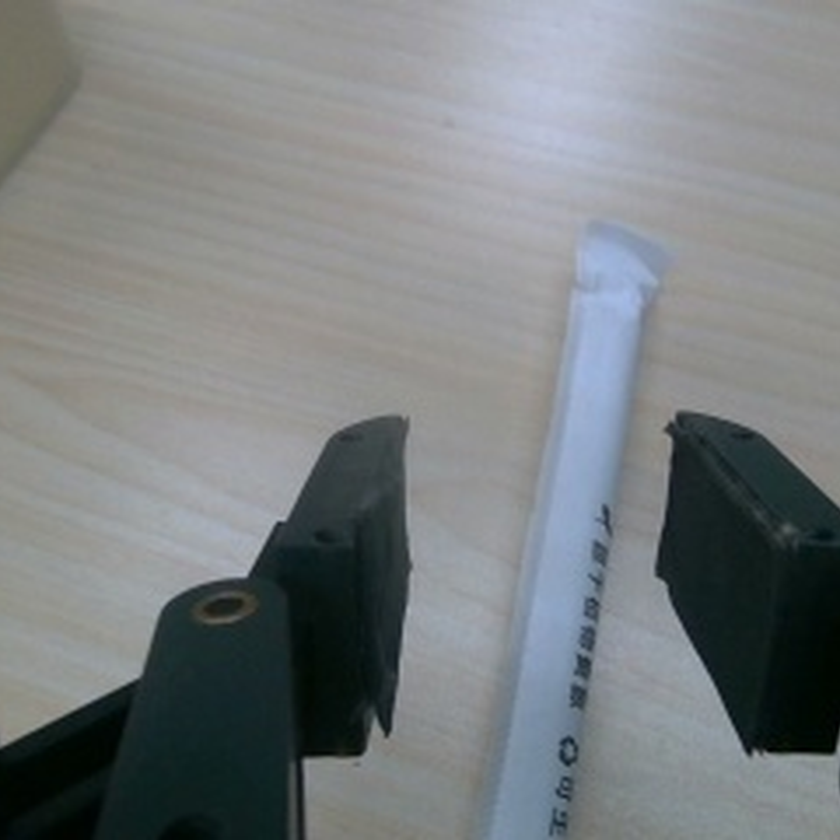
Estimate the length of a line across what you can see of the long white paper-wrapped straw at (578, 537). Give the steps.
Real size ≈ 1.6 cm
Edge pixels: (531, 529), (611, 543)
Size in the image = √((611 − 531)² + (543 − 529)²) = 81 px
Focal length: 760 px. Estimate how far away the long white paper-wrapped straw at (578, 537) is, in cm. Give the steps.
Depth = focal length × real size / size in the image = 760 × 1.6 / 81 = 15.0 cm
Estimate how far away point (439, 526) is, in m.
0.167
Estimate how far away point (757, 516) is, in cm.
7.7
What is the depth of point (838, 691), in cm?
7.4
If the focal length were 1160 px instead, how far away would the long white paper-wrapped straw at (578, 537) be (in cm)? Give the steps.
Depth = focal length × real size / size in the image = 1160 × 1.6 / 81 = 22.9 cm
